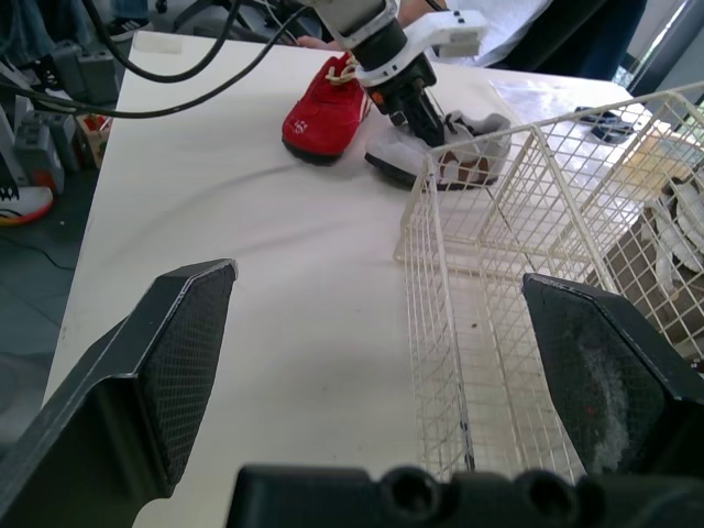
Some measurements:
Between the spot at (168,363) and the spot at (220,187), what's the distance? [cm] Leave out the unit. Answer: 34.3
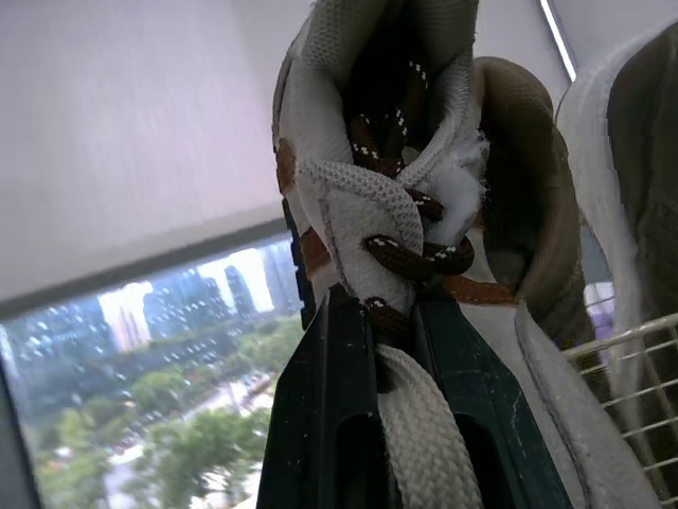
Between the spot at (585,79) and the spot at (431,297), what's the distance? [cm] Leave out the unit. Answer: 19.4
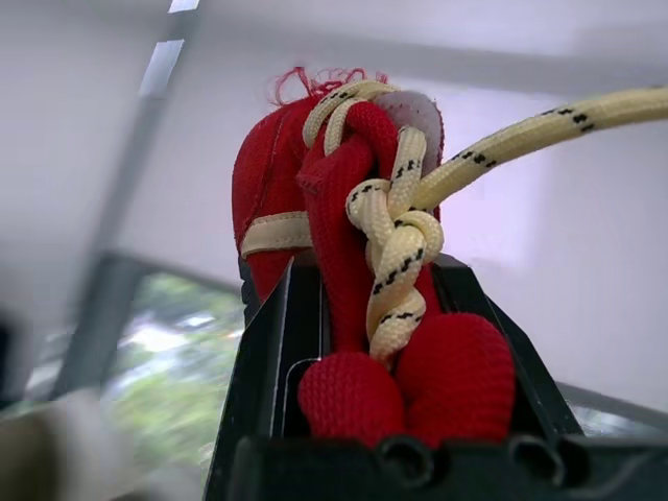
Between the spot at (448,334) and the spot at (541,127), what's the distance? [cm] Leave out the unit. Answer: 3.5
